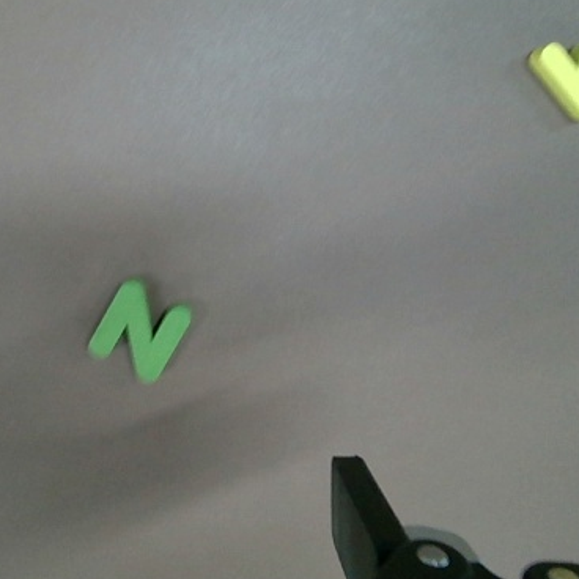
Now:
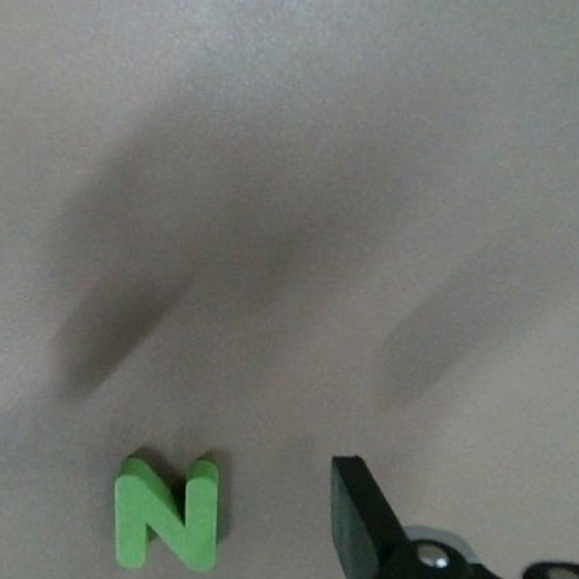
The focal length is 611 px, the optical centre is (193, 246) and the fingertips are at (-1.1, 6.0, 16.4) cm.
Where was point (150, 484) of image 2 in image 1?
[144, 298]
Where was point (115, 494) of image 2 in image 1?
[117, 292]
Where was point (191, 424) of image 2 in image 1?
[190, 271]
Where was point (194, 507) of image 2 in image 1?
[166, 328]
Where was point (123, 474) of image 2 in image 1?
[130, 280]
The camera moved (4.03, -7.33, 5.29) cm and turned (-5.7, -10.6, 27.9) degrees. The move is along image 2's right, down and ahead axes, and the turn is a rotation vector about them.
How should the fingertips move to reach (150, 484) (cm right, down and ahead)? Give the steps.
Match in image 1: (144, 298)
Lens distortion: small
With the camera's turn undone = (144, 298) rotated by (5.7, 10.6, -27.9) degrees = (269, 229)
Disparity in y = 229 − 484 = -255 px
Pixels from centre = 229 − 246 = -17 px
Depth = (focal length × move down − pixels from centre × move ahead) ÷ disparity = (611 × (-7.33) − (-17) × 5.29) ÷ (-255) = (-4478.63 − (-89.93)) ÷ (-255) = -4388.7 ÷ (-255) = 17.2 cm
Right of the camera = (x − centre x) × depth ÷ focal length = (150 − 193) × 17.2 ÷ 611 = -1.2 cm
Down from the camera = (y − centre y) × depth ÷ focal length = (484 − 246) × 17.2 ÷ 611 = 6.7 cm
From the fingertips = (right, down, depth) − fingertips = (-1.2, 6.7, 17.2) − (-1.1, 6.0, 16.4) = (-0.1, 0.7, 0.8) cm
Between the fingers? maybe
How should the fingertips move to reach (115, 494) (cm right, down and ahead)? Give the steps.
Match in image 1: (117, 292)
Lens distortion: small
With the camera's turn undone = (117, 292) rotated by (5.7, 10.6, -27.9) degrees = (242, 236)
Disparity in y = 236 − 494 = -258 px
Pixels from centre = 236 − 246 = -10 px
Depth = (focal length × move down − pixels from centre × move ahead) ÷ disparity = (611 × (-7.33) − (-10) × 5.29) ÷ (-258) = (-4478.63 − (-52.9)) ÷ (-258) = -4425.73 ÷ (-258) = 17.2 cm
Right of the camera = (x − centre x) × depth ÷ focal length = (115 − 193) × 17.2 ÷ 611 = -2.2 cm
Down from the camera = (y − centre y) × depth ÷ focal length = (494 − 246) × 17.2 ÷ 611 = 7.0 cm
From the fingertips = (right, down, depth) − fingertips = (-2.2, 7.0, 17.2) − (-1.1, 6.0, 16.4) = (-1.1, 1.0, 0.8) cm
Between the fingers? maybe
